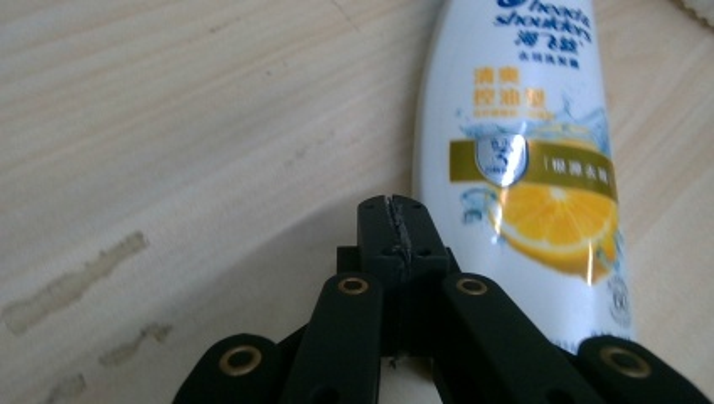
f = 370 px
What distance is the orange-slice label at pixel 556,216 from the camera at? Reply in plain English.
The z-distance from the camera to the orange-slice label at pixel 556,216 is 11.5 cm.
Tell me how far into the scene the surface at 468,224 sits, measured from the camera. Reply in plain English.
The distance between the lens and the surface at 468,224 is 10.9 cm.
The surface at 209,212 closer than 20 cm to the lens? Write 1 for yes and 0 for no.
1
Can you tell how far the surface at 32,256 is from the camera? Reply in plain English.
In camera coordinates, the surface at 32,256 has a depth of 10.4 cm.
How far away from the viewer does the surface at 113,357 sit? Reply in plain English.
Measured from the camera, the surface at 113,357 is 10.0 cm away.
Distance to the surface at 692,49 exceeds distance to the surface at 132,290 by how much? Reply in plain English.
The depth gap between the surface at 132,290 and the farther surface at 692,49 is 7.2 cm.
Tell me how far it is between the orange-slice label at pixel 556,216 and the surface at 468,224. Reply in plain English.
Taking depth into account, the orange-slice label at pixel 556,216 and the surface at 468,224 are 3.0 cm apart.
